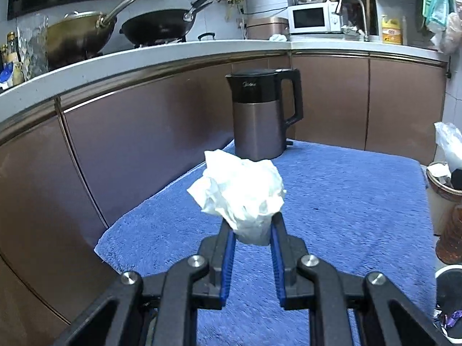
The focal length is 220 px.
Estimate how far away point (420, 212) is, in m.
0.34
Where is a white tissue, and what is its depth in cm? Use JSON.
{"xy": [245, 191], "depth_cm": 12.6}
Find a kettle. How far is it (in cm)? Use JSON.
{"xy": [261, 126], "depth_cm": 58.4}
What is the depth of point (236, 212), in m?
0.12
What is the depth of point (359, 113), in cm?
112.0
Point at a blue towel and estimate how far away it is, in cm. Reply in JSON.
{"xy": [357, 208], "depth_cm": 39.3}
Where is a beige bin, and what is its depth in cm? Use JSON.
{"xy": [436, 191], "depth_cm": 70.0}
